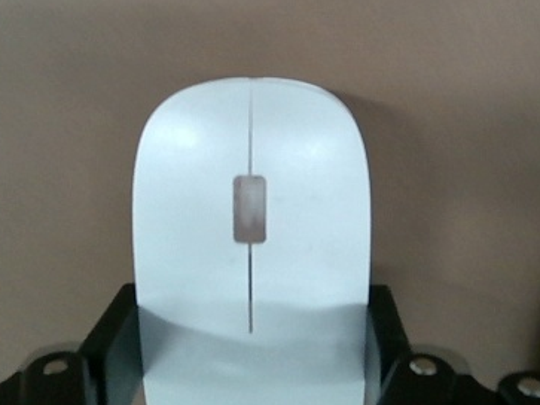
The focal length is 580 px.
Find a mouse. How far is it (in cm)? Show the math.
Pixel: (252, 179)
Edge pixels: (134, 273), (368, 273)
Span in the image = 368 - 134 = 234 px
Actual span ≈ 5.4 cm
Depth = focal length × actual span / span in the image = 580 × 5.4 / 234 = 13.4 cm
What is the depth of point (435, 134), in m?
0.158
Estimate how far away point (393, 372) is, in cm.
11.4
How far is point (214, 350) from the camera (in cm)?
13.6
